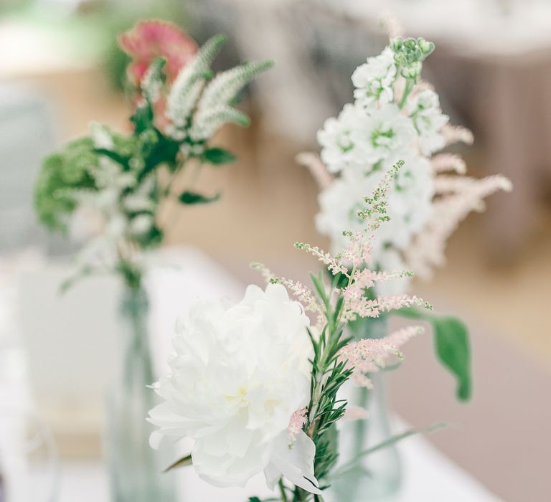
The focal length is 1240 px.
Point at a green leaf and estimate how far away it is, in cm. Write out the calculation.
Pixel: (449, 346)
Edge pixels: (429, 312), (471, 393)
Size in pixels = √((471 - 429)² + (393 - 312)²) = 91 px
Real size ≈ 7.5 cm
Distance = focal length · real size / size in pixels = 1240 · 7.5 / 91 = 102.2 cm
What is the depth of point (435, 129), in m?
0.881
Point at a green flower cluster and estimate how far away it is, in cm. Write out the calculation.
Pixel: (410, 55)
Edge pixels: (408, 79), (412, 38)
Size in pixels = √((412 - 408)² + (79 - 38)²) = 41 px
Real size ≈ 2.8 cm
Distance = focal length · real size / size in pixels = 1240 · 2.8 / 41 = 84.7 cm
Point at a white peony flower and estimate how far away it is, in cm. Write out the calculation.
Pixel: (240, 389)
Edge pixels: (239, 485), (250, 285)
Size in pixels = √((250 - 239)² + (485 - 285)²) = 200 px
Real size ≈ 12.4 cm
Distance = focal length · real size / size in pixels = 1240 · 12.4 / 200 = 76.9 cm
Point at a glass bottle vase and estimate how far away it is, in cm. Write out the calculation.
Pixel: (366, 436)
Edge pixels: (365, 500), (369, 318)
Size in pixels = √((369 - 365)² + (500 - 318)²) = 182 px
Real size ≈ 15.5 cm
Distance = focal length · real size / size in pixels = 1240 · 15.5 / 182 = 105.6 cm
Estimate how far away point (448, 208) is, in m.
1.026
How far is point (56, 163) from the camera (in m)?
1.033
